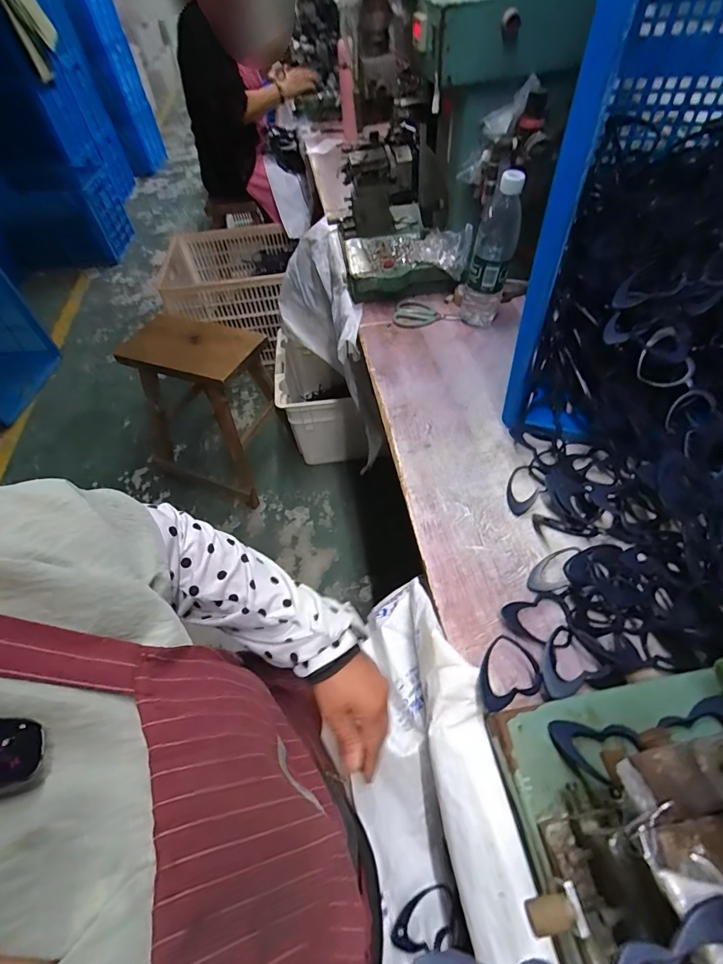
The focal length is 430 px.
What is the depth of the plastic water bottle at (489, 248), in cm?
71.6
